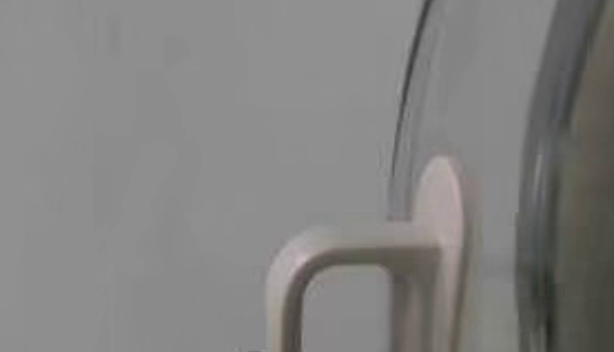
Input: For this image, is the point at (x=7, y=202) less than 1000 mm away from the camera?
Output: Yep
Input: Next, the distance between the point at (x=138, y=45) and the point at (x=94, y=226). In millimetres, please. Tell me briefly.
Output: 137 mm or so.
Input: Find the depth of the point at (x=205, y=94). In millimetres, please. Tell me briefly.
Output: Somewhere near 531 mm.
Input: What's the camera depth reading for the point at (x=94, y=226) in millimetres? Tell me briefly.
Output: Roughly 528 mm.
Input: Along the viewing direction, how far away is the point at (x=14, y=213) in millimetres? Tell me briefly.
Output: It's about 524 mm away.
